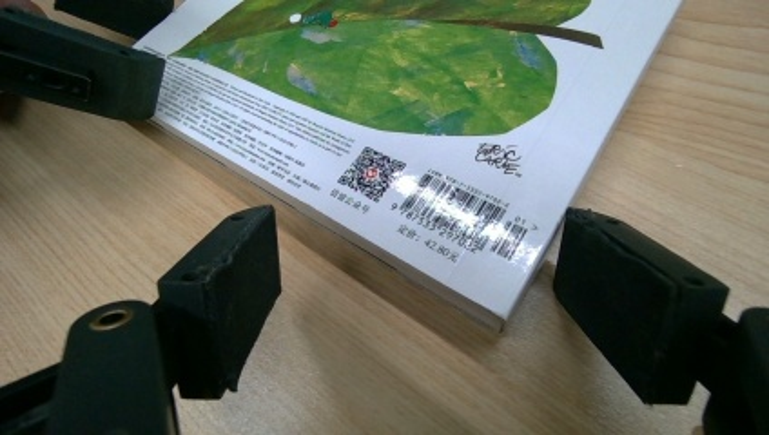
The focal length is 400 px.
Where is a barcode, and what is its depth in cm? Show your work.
Location: (441, 205)
Endpoints: (413, 192), (485, 227)
Apparent span = sqrt((485 - 413)^2 + (227 - 192)^2) = 80 px
Real span: about 1.9 cm
Distance from the camera = focal length * real span / apparent span = 400 * 1.9 / 80 = 9.5 cm
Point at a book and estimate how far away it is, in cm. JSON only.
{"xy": [418, 115], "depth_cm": 10.7}
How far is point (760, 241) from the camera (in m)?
0.10
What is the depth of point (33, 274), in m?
0.13
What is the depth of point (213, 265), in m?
0.06
